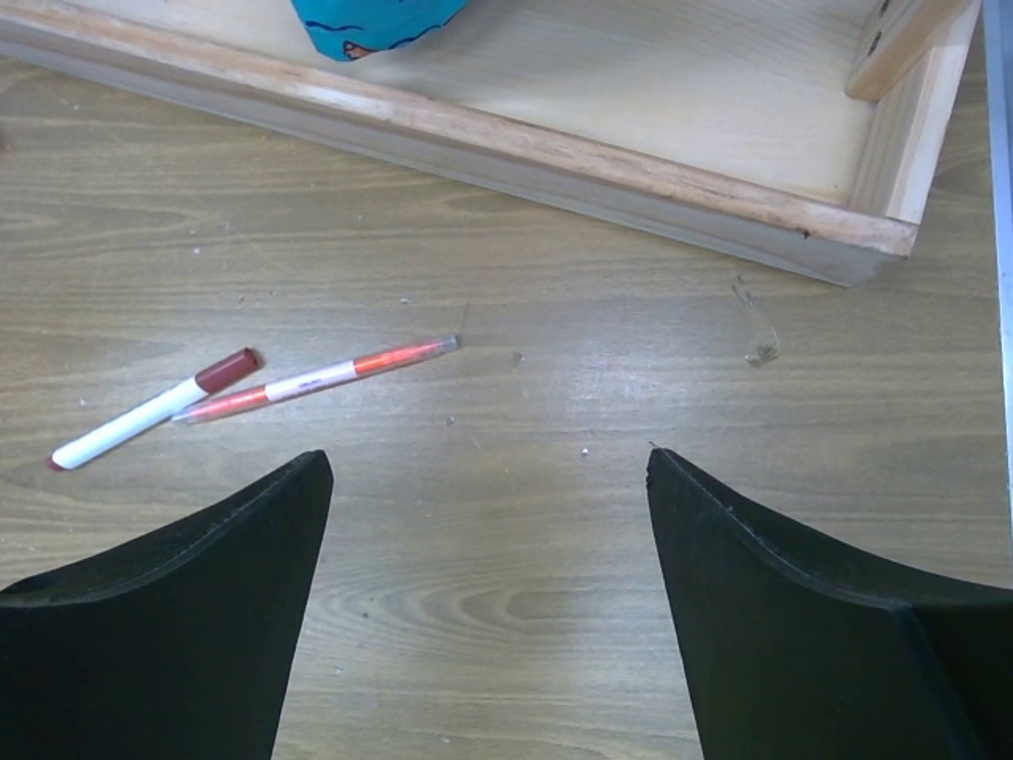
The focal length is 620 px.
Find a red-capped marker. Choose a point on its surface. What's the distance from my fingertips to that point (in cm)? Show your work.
Where the fingertips would meet: pixel (485, 465), depth ≈ 14.9 cm
Red-capped marker: pixel (233, 368), depth ≈ 32.7 cm
Ahead = object depth - fingertip depth = 32.7 - 14.9 = 17.8 cm
Right of the fingertips ≈ -14.0 cm
Down from the fingertips ≈ -2.8 cm
Total distance = √(ahead² + right² + down²) = √(17.8² + (-14.0)² + (-2.8)²) = 22.8 cm
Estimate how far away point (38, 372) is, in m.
0.340
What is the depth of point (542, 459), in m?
0.320
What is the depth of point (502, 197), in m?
0.332
